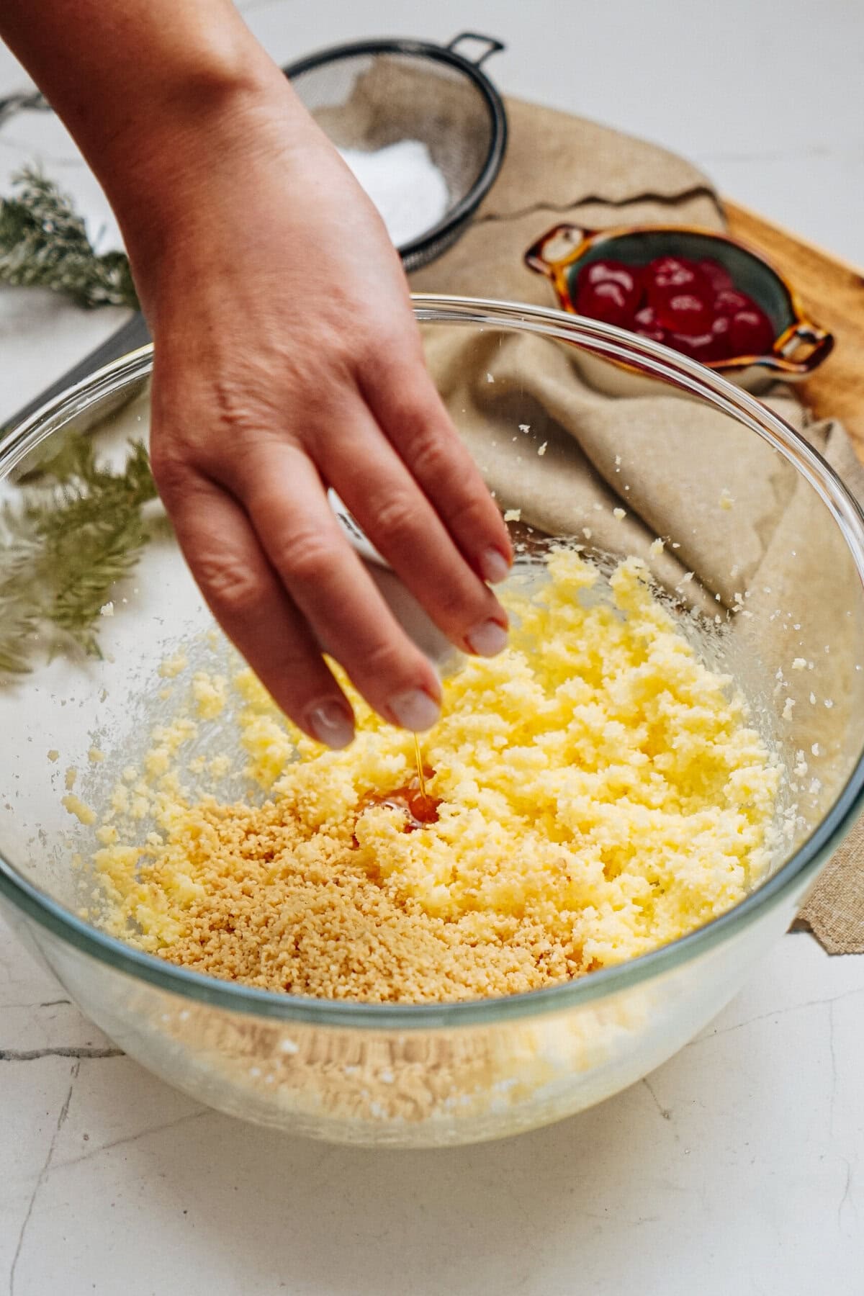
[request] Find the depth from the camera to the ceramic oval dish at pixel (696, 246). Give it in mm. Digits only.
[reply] 737
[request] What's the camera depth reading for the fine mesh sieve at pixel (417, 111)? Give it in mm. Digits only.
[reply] 845
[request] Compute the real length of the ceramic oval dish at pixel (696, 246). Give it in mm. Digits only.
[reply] 120
